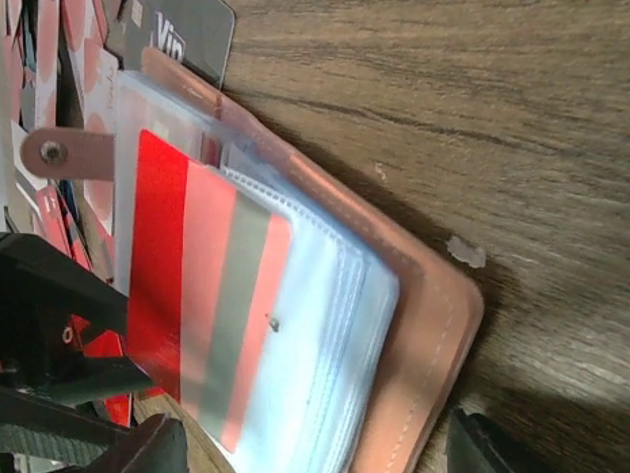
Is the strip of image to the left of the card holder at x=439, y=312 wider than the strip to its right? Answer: Yes
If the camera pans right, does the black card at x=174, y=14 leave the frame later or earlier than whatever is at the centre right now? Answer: Earlier
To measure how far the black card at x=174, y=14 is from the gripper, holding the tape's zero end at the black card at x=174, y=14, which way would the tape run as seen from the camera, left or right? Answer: Right
